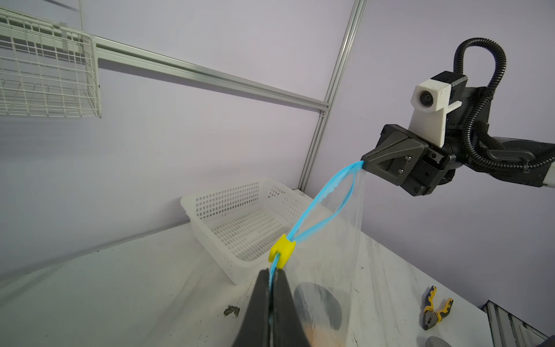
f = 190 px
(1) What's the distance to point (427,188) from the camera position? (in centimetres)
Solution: 27.9 centimetres
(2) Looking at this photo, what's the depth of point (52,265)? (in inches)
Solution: 15.6 inches
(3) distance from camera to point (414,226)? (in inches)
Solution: 27.9 inches
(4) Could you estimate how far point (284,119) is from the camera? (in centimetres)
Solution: 73.0 centimetres
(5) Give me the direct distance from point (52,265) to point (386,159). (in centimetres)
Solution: 64.9 centimetres
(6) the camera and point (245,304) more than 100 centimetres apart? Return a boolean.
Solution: false
